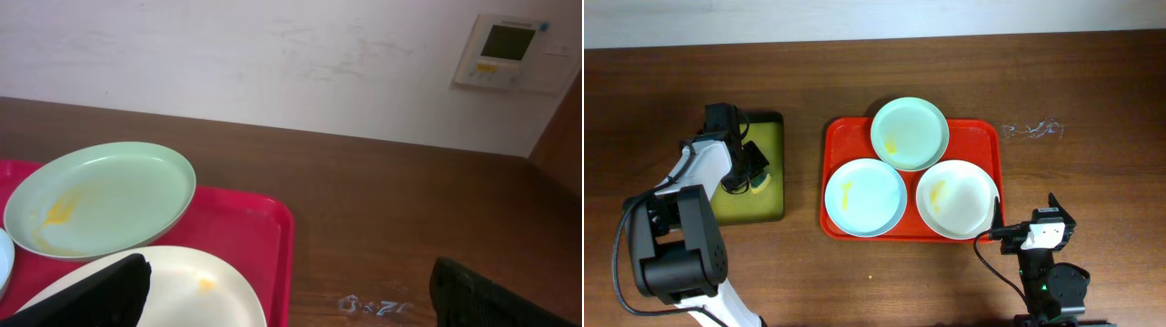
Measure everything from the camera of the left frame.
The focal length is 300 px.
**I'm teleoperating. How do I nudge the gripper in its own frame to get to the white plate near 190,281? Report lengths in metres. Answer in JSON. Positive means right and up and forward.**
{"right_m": -0.090, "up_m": -0.140, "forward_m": 0.127}

